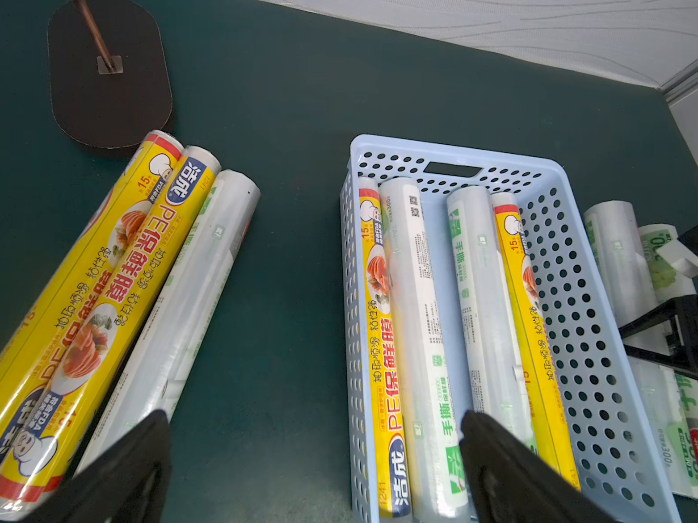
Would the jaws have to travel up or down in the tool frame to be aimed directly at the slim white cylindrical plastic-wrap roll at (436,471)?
For pointing at the slim white cylindrical plastic-wrap roll at (436,471), the required vertical shift in the gripper's own frame is down.
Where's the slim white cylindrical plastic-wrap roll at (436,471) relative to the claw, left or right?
Right.
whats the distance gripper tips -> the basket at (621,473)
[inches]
About 13.8 in straight-line.
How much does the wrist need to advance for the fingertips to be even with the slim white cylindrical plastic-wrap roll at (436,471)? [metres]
The slim white cylindrical plastic-wrap roll at (436,471) is 0.084 m ahead.
